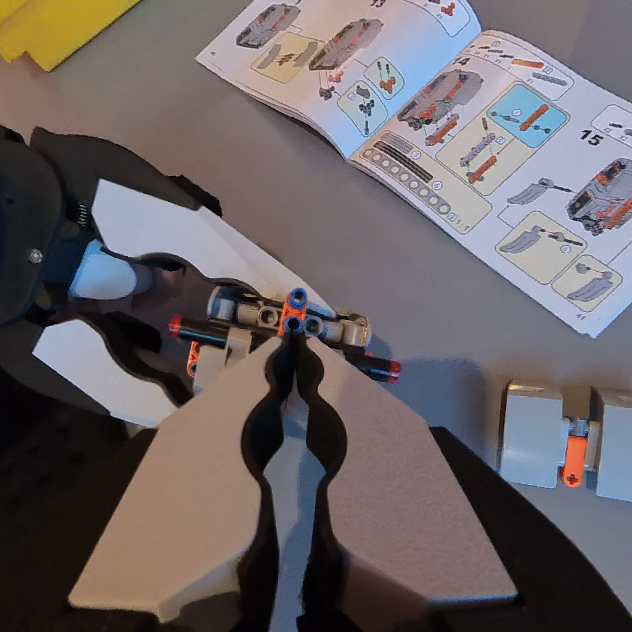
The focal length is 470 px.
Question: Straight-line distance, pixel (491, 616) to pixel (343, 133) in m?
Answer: 0.309m

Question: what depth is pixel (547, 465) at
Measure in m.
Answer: 0.210m

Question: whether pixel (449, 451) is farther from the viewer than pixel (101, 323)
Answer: no

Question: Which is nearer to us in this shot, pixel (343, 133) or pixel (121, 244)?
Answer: pixel (121, 244)

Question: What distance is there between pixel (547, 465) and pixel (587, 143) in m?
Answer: 0.190m

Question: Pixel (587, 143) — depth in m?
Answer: 0.290m

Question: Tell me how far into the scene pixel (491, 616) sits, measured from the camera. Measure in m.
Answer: 0.059m

